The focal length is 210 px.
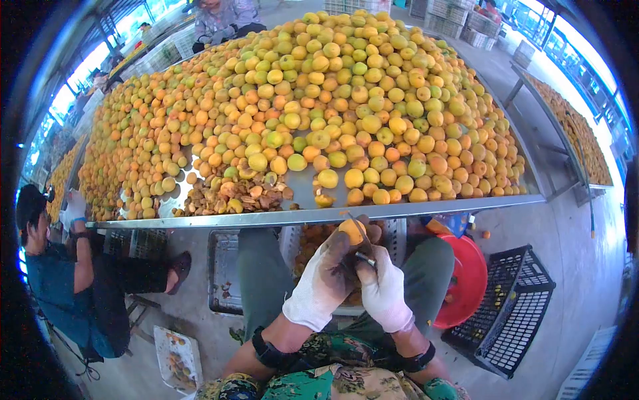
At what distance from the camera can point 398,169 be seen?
0.445m

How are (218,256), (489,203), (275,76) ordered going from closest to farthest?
(489,203), (275,76), (218,256)

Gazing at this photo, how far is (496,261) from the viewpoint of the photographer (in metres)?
0.630

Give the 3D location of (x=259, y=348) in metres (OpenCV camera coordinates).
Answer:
(-0.099, 0.204, 0.232)

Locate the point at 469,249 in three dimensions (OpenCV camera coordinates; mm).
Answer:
(624, 187, 737)

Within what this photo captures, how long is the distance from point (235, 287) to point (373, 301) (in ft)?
2.448

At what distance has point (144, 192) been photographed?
1.534ft

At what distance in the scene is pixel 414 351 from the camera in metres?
0.243

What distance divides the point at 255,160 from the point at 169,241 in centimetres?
75.6

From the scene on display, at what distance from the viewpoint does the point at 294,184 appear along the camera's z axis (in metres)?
0.493

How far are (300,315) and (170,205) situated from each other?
52.7 centimetres

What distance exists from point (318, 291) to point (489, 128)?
0.629m

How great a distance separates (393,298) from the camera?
0.257 metres

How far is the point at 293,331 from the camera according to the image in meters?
0.249

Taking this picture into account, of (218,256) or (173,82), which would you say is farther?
(218,256)

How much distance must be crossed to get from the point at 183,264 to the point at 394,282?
95.1 cm

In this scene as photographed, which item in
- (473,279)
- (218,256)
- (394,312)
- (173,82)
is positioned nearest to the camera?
(394,312)

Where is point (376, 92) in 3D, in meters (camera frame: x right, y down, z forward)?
(0.123, -0.296, 0.461)

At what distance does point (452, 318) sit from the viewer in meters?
0.649

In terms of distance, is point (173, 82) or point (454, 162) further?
point (173, 82)

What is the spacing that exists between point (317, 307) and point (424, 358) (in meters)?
0.206

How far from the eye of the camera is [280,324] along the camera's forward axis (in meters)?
0.251
